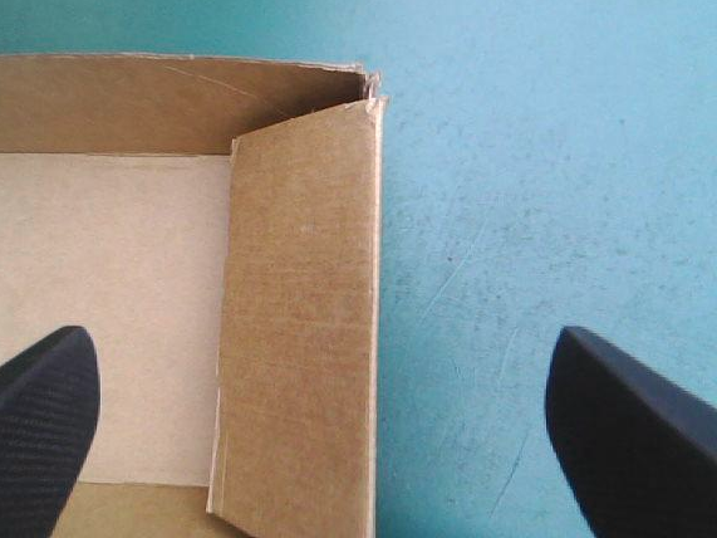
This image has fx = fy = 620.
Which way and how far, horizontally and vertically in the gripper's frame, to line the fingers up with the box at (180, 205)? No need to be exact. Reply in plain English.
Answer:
It's 8 centimetres left and 5 centimetres down.
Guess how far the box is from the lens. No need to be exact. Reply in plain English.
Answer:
Looks like 35 centimetres.
